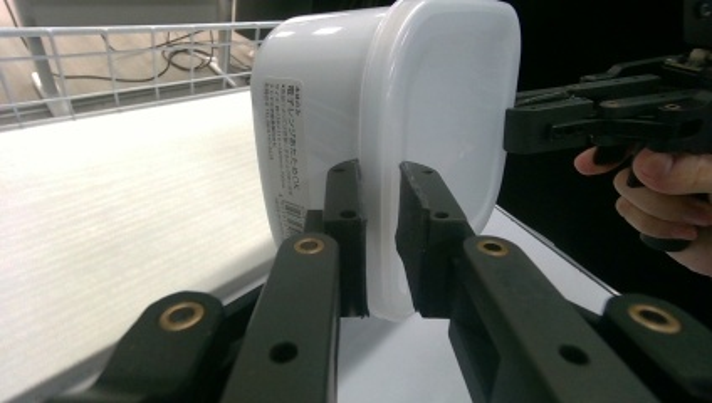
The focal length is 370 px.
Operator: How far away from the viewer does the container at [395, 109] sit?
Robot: 118 millimetres
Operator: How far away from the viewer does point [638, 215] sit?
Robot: 219 millimetres
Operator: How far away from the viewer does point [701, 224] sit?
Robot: 197 millimetres
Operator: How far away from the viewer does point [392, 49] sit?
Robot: 112 millimetres
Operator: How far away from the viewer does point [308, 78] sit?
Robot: 151 millimetres
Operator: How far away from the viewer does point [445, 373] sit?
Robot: 387 millimetres
